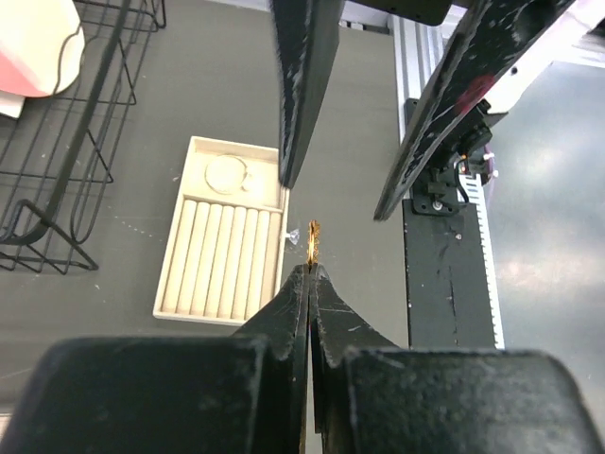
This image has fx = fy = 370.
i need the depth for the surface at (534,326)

49.1cm

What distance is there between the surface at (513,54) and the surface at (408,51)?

61.4cm

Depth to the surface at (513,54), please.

9.4cm

